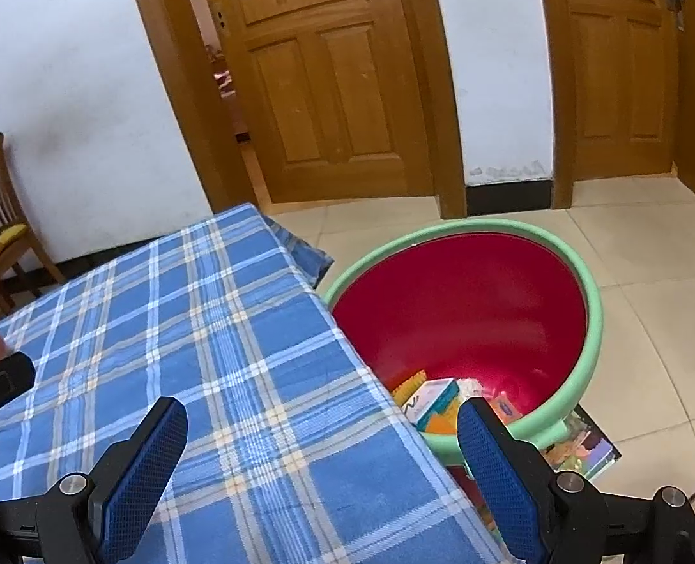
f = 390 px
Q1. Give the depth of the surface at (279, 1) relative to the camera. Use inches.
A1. I'd say 49.6 in.

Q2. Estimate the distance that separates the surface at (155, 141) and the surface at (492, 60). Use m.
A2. ~1.261 m

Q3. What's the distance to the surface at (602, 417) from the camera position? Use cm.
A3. 70.8 cm or so.

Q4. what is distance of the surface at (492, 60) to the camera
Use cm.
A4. Looks like 109.0 cm.

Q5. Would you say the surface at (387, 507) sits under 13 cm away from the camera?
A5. no

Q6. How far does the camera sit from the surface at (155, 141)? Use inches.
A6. It's 52.7 in away.

